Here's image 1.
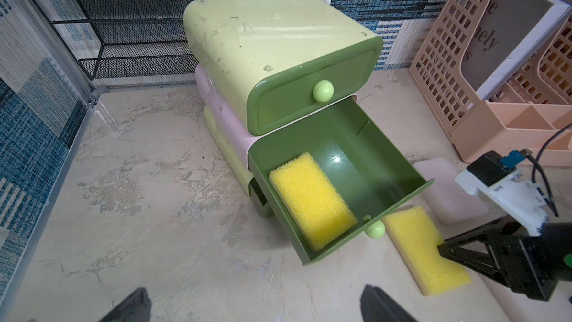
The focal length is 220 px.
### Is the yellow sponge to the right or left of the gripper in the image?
right

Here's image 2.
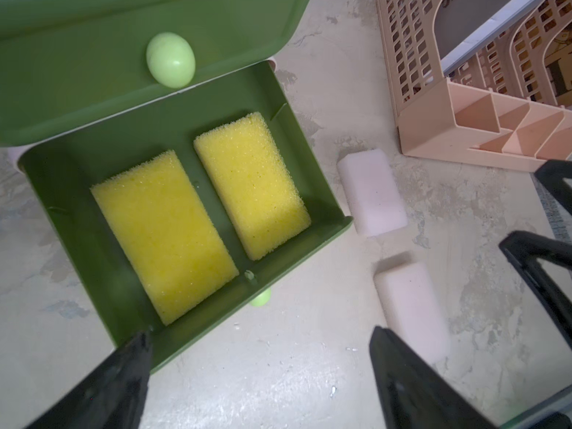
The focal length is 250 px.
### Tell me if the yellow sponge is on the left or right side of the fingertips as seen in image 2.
left

